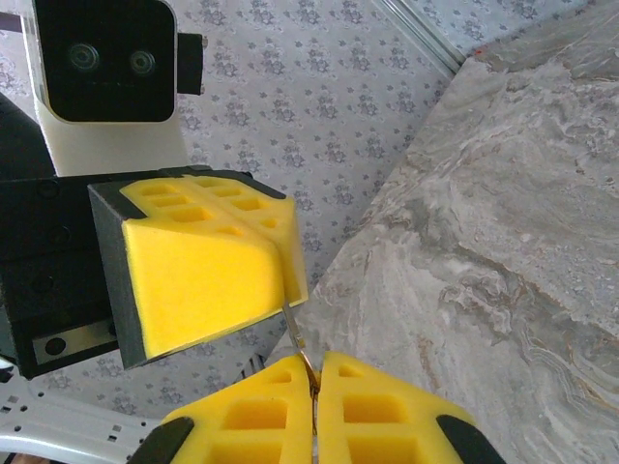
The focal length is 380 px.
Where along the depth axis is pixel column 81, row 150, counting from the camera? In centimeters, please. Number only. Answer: 13.6
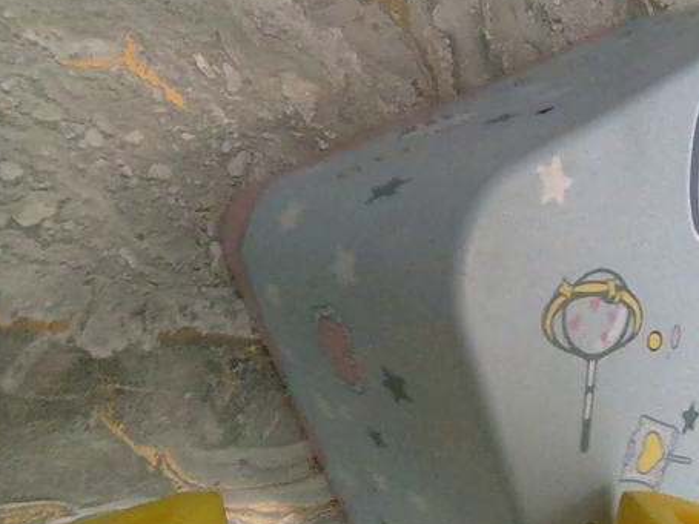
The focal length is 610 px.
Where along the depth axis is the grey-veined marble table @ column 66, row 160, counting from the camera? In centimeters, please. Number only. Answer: 11.2
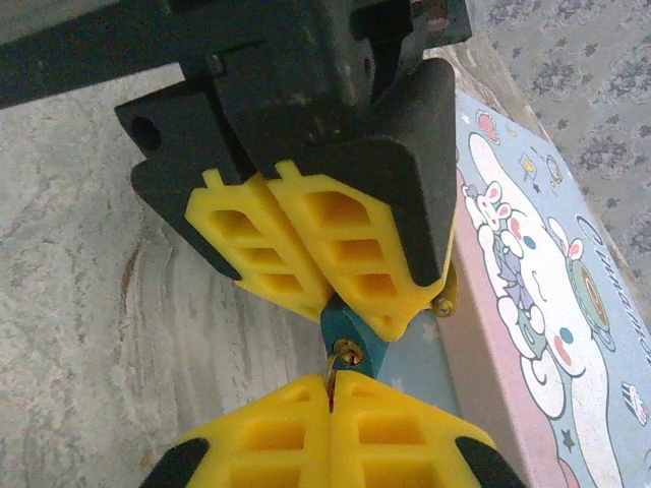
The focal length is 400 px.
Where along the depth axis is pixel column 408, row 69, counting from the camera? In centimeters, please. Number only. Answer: 8.0
